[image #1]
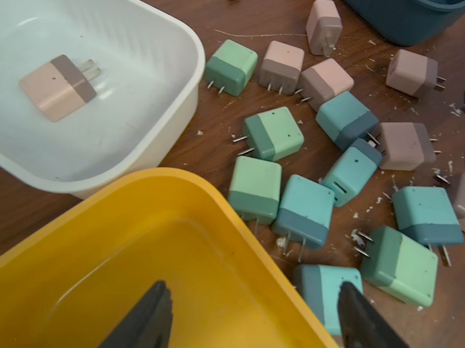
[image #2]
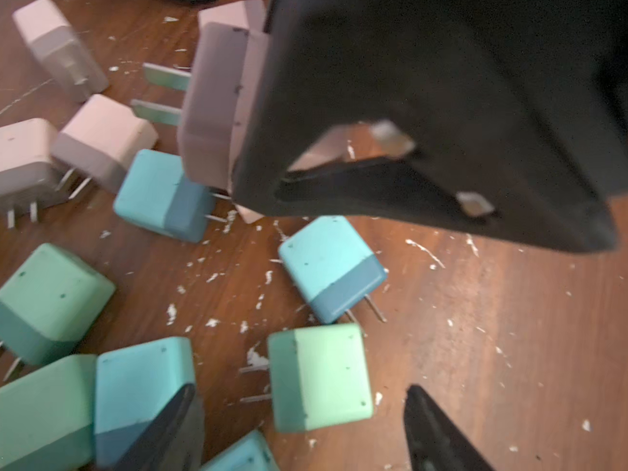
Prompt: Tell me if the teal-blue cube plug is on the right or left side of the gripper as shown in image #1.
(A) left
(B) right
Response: (B) right

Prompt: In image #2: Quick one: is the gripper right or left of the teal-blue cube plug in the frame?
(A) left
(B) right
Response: (B) right

